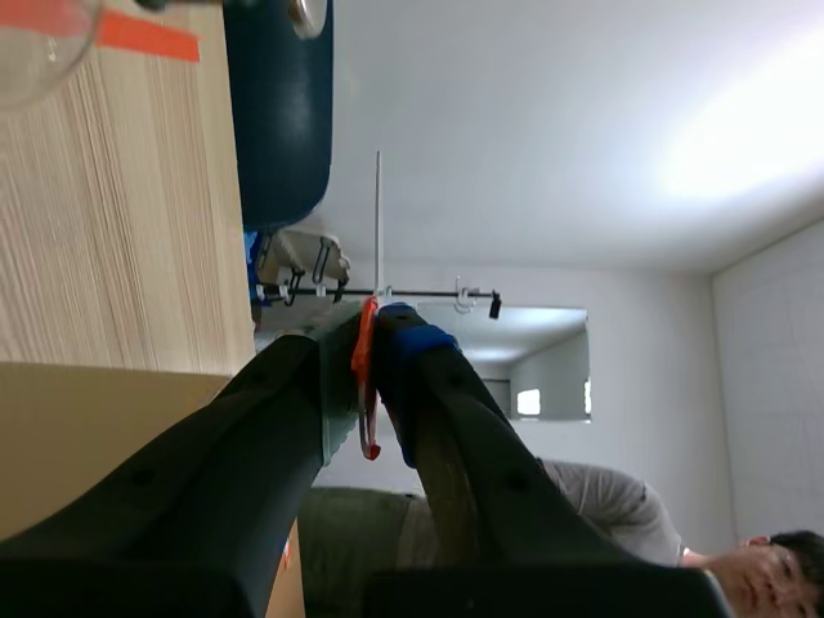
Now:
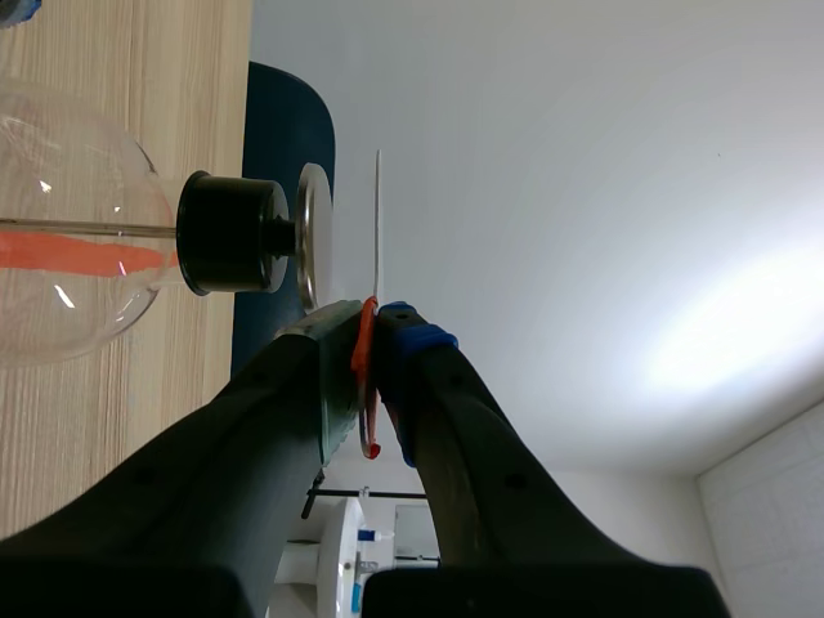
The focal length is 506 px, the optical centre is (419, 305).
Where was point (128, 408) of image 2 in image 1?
[126, 202]
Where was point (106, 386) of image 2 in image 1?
[95, 176]
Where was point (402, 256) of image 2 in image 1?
[417, 39]
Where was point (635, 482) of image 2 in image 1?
[649, 282]
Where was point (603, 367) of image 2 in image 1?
[632, 166]
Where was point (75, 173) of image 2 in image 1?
out of view
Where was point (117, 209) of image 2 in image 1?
out of view
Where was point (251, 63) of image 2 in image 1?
out of view
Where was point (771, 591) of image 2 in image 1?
[761, 376]
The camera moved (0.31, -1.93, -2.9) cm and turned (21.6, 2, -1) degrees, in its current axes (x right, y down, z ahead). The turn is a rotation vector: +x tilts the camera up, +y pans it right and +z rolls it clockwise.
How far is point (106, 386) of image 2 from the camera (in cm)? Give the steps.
Match in image 1: (95, 176)
Lens distortion: small
Without the rotation = (95, 176) rotated by (-21.6, -2, 1) degrees = (79, 363)
Parallax in x = 79 - 106 = -27 px
Pixels from centre = 79 - 419 = -340 px
Depth = (focal length * move right - pixels from centre * move ahead) / parallax = (506 * 0.31 - (-340) * (-2.9)) / (-27) = (156.86 - 986) / (-27) = -829.14 / (-27) = 30.7 cm
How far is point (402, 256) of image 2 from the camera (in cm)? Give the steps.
Match in image 1: (417, 39)
Lens distortion: small
Without the rotation = (417, 39) rotated by (-21.6, -2, 1) degrees = (403, 250)
Parallax in y = 250 - 256 = -6 px, too small to triangulate
Estimated depth ≈ 130.6 cm
